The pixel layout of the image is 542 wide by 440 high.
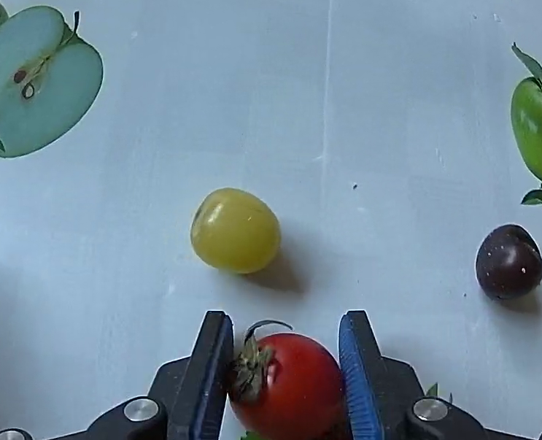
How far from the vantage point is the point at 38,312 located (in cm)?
12.4

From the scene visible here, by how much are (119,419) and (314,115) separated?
4.54 inches

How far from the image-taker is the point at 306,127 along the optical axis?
0.498ft

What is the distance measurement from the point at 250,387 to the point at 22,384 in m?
0.07

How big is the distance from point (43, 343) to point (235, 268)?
6.4 centimetres

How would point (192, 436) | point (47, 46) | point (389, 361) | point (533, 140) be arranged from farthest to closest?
1. point (533, 140)
2. point (47, 46)
3. point (389, 361)
4. point (192, 436)

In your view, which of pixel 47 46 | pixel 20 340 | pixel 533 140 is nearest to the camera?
pixel 20 340

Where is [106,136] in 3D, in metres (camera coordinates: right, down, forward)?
(-0.055, -0.028, 0.141)

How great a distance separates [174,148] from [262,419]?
0.289 feet

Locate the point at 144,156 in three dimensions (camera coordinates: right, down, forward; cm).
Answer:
(-4.1, -2.0, 14.2)

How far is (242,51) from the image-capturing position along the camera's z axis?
153mm

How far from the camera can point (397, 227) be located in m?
0.15

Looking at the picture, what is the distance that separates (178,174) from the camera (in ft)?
0.47

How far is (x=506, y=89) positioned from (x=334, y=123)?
84 millimetres

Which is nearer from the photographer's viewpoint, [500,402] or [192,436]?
[192,436]

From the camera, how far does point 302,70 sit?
15.5cm

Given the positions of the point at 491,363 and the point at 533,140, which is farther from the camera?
the point at 533,140

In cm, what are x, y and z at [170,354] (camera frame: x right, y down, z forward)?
(-3.0, 4.0, 12.7)

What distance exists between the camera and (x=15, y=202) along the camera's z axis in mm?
132

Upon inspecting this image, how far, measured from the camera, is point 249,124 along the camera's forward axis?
5.86 inches

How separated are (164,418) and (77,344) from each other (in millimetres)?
57

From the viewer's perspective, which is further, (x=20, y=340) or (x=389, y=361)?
(x=20, y=340)

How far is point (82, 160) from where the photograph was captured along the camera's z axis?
5.46 inches
